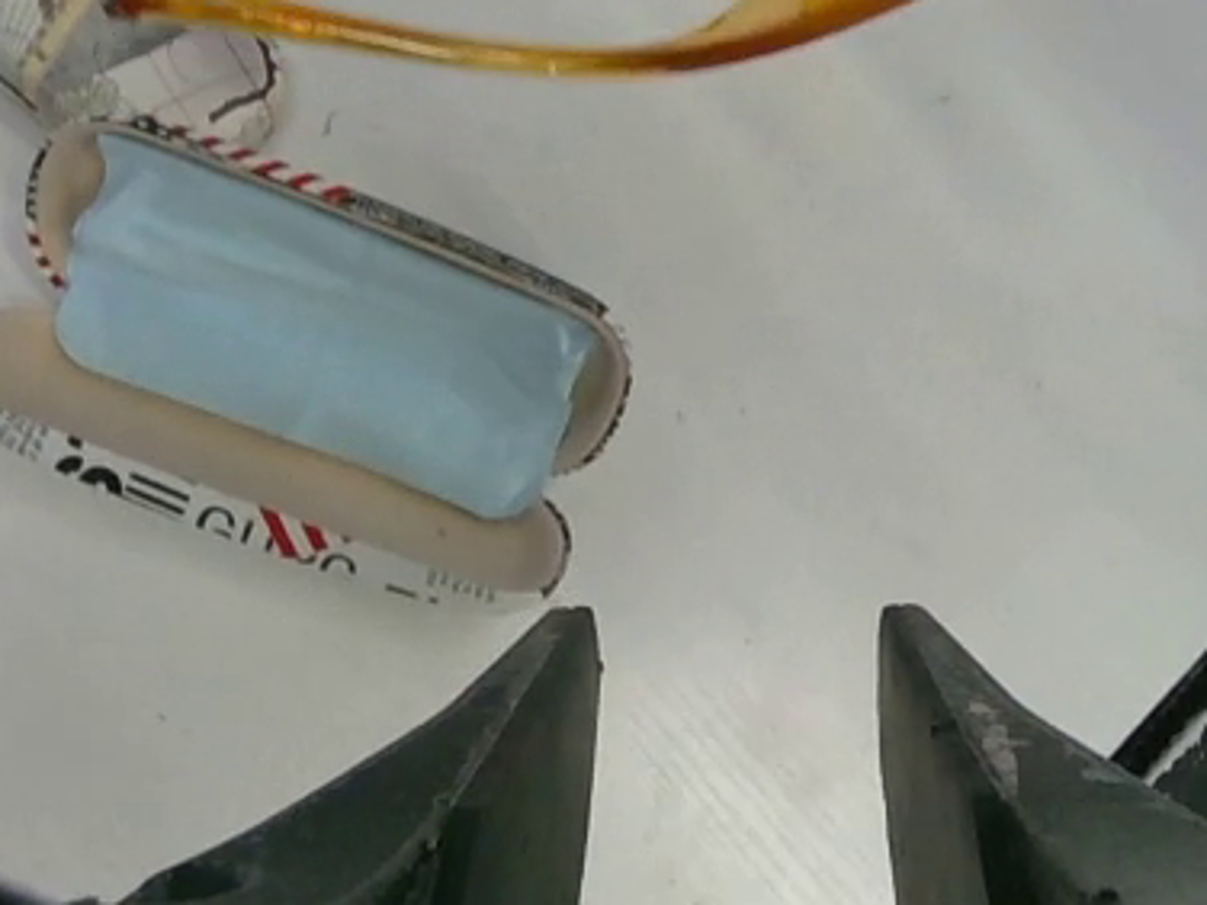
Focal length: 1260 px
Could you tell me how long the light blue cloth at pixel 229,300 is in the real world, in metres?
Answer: 0.134m
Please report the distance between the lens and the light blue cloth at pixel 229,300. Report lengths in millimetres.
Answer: 326mm
